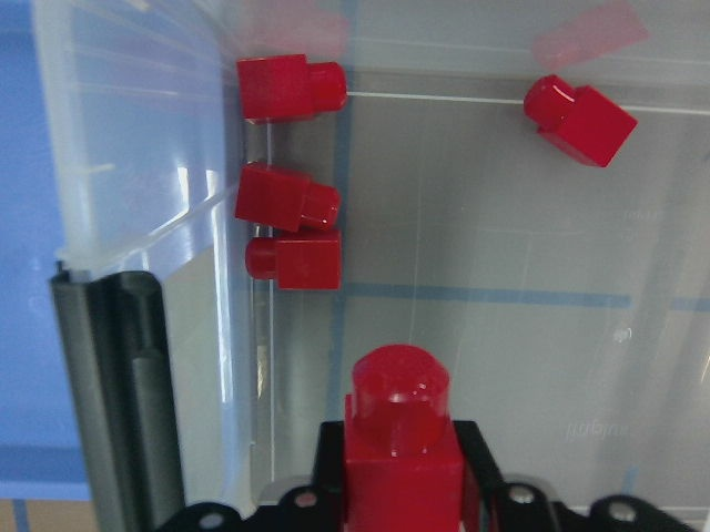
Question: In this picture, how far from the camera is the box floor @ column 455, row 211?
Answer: 33.9 centimetres

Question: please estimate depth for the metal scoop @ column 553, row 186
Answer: metal scoop not found

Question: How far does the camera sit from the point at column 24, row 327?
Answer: 35.5 centimetres

